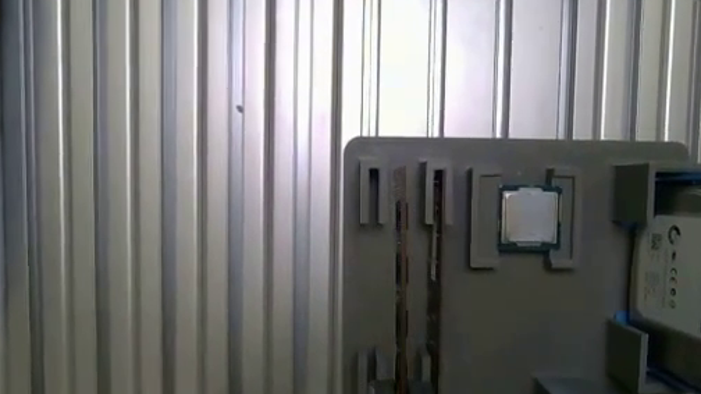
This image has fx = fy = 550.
[request] Width of the square processor @ (529, 208) please. Tell me briefly.
[reply] The square processor @ (529, 208): about 0.03 m.
